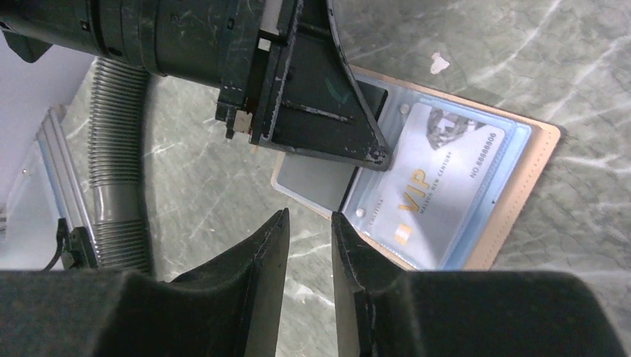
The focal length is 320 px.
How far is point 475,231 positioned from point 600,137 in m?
0.073

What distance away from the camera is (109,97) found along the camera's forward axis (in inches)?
12.88

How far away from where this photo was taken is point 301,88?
0.550 feet

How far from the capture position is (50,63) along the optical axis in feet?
1.381

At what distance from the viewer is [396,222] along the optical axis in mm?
197

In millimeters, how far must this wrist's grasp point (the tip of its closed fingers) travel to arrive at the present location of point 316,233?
91

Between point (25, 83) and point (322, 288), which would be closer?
point (322, 288)

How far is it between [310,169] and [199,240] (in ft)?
0.498

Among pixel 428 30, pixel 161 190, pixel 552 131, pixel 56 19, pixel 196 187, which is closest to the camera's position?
pixel 56 19

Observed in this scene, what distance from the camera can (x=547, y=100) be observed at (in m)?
0.163

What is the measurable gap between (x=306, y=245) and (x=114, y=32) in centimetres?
17.3

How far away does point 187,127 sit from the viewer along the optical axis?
31.6cm

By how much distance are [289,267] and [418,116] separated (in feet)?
0.481

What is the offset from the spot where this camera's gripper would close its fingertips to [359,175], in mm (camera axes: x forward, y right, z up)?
(60, 30, 19)

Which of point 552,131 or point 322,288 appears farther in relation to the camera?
point 322,288

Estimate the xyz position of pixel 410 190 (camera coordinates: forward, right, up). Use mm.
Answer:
(192, 53, -8)

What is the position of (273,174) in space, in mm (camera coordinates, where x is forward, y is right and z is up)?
(250, -37, 2)

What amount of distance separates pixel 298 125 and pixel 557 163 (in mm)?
134

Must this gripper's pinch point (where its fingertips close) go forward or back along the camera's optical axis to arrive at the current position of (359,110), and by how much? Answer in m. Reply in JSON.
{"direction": "forward", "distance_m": 0.033}

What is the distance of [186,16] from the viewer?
0.137m

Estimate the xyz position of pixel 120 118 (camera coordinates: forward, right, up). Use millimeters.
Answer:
(335, -210, 61)

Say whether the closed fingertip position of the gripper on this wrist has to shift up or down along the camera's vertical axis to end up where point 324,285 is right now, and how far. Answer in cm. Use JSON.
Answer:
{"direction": "down", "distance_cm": 6.0}

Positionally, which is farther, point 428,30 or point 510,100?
point 428,30

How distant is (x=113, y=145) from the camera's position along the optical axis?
1.095ft

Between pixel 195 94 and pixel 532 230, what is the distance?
293 millimetres

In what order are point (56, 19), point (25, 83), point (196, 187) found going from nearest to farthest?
1. point (56, 19)
2. point (196, 187)
3. point (25, 83)

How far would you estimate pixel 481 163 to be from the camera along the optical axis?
0.560 feet
